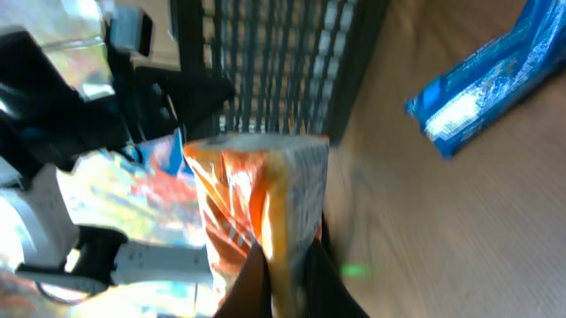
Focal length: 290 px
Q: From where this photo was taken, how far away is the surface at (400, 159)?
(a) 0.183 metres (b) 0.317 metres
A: b
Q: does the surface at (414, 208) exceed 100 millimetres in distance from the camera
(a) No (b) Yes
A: b
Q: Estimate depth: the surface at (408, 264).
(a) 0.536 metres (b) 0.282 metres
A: b
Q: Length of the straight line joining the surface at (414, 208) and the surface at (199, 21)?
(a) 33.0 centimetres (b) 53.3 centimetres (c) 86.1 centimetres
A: a
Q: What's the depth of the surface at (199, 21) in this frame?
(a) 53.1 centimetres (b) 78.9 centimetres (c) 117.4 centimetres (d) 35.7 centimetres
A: d
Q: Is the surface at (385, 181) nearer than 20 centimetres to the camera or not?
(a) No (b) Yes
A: a
